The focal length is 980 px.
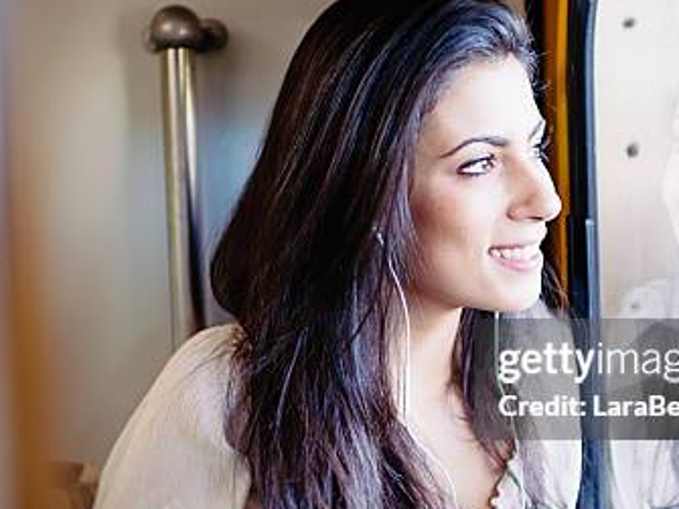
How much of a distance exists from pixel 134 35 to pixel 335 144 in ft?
0.68

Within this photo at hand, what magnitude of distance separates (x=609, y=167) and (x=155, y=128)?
0.37 m

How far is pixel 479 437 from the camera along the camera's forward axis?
798mm

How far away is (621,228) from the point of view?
2.56ft

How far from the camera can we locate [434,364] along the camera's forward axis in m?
0.79

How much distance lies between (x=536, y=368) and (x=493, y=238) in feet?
0.38

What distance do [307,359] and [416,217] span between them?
0.14m

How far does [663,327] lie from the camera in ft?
2.60

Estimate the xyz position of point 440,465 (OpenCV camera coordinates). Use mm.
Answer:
(82, 171, 794)

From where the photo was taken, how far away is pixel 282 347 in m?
0.79

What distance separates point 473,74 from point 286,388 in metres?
0.29

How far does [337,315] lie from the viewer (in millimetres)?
779

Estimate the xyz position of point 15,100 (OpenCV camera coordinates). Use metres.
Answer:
(-0.27, -0.13, 0.82)

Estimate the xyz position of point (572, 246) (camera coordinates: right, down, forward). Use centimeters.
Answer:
(19, -1, 78)

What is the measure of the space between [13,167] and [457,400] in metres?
0.41

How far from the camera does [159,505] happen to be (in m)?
0.79

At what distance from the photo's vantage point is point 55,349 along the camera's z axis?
83cm

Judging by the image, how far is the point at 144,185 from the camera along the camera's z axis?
823 mm
